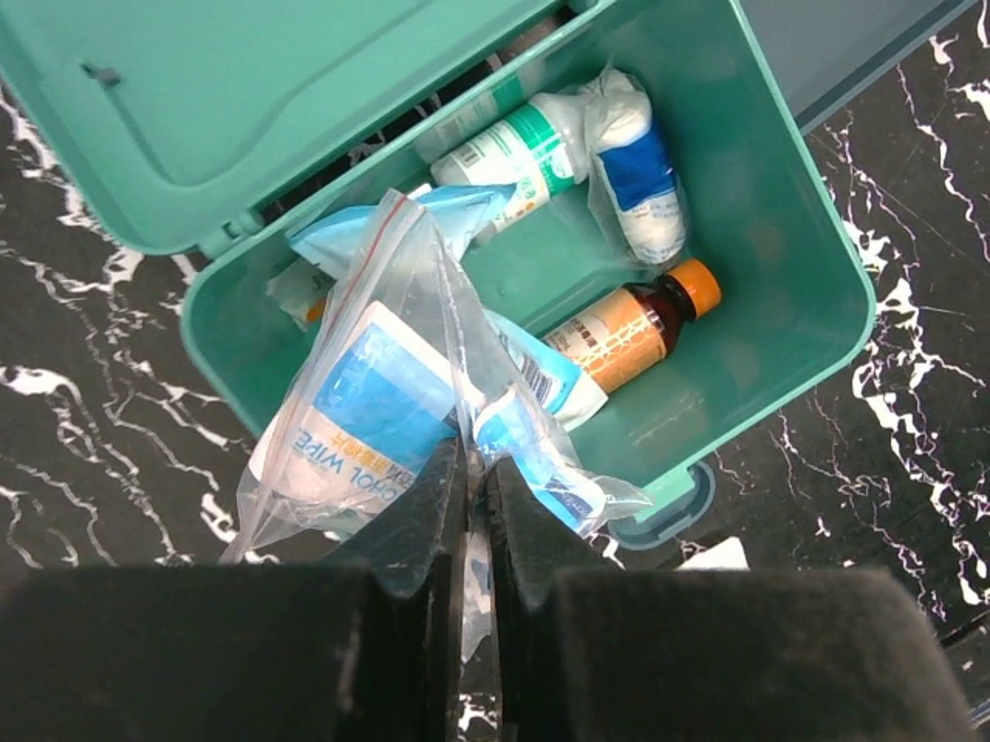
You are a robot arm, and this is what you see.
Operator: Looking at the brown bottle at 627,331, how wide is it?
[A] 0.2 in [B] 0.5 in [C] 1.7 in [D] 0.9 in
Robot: C
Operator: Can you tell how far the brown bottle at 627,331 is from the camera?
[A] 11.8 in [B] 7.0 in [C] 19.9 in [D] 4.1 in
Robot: A
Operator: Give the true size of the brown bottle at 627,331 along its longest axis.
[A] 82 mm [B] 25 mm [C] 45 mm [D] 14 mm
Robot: A
